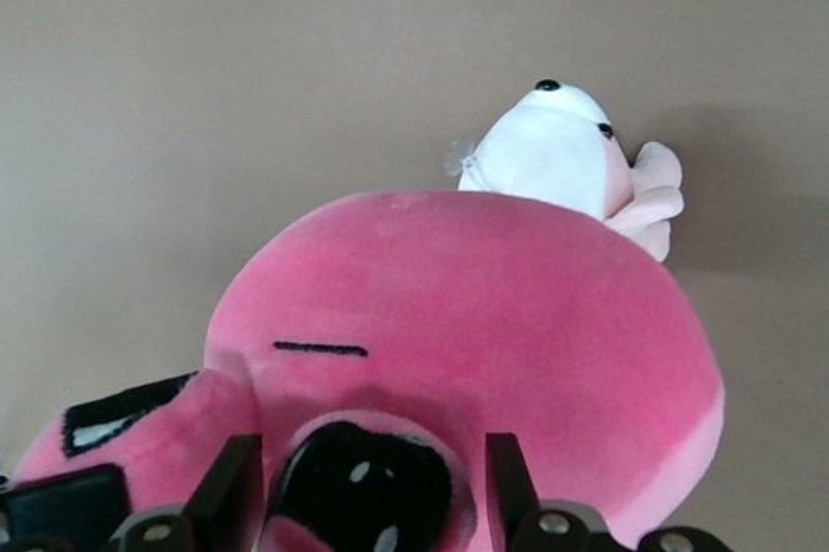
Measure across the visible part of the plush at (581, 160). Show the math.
Actual size ≈ 11.4 cm
Edges: (490, 128), (681, 196)
Apparent size = √((681 - 490)² + (196 - 128)²) = 203 px
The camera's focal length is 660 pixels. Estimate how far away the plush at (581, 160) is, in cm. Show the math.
Depth = focal length × actual size / apparent size = 660 × 11.4 / 203 = 37.1 cm
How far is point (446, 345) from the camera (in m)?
0.180
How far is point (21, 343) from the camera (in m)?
1.170
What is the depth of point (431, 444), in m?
0.162
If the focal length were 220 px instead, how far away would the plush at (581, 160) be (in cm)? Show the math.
Depth = focal length × actual size / apparent size = 220 × 11.4 / 203 = 12.4 cm
